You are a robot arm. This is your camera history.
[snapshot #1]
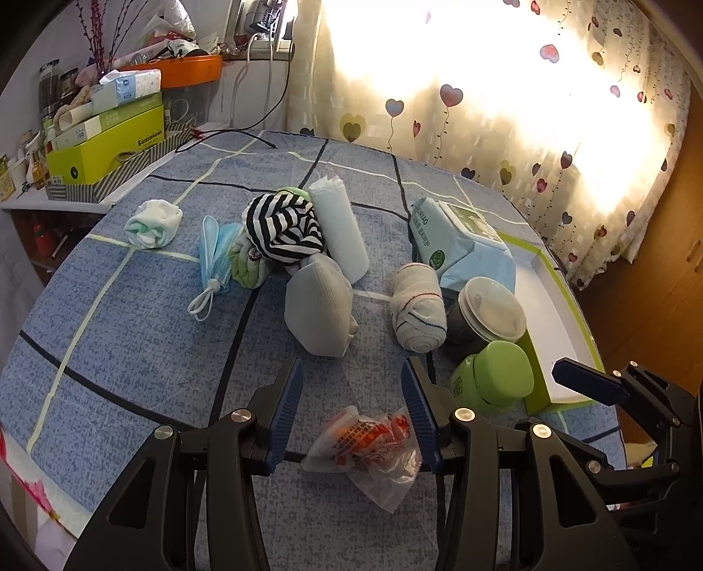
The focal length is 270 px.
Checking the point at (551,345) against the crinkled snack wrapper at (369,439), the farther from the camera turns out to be the point at (551,345).
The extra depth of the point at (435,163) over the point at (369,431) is 541 millimetres.
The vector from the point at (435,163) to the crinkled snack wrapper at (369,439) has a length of 754 millimetres.
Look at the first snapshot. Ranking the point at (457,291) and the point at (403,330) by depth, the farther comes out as the point at (457,291).
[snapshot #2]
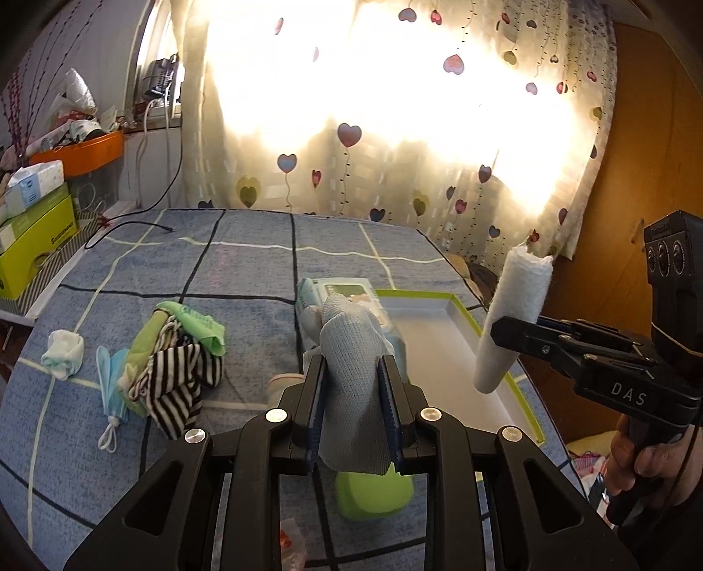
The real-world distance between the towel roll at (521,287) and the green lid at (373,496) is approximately 166 millimetres.
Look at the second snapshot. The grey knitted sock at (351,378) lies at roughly 103 millimetres from the camera.
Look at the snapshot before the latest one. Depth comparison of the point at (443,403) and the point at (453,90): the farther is the point at (453,90).
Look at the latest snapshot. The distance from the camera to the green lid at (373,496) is 149 millimetres.
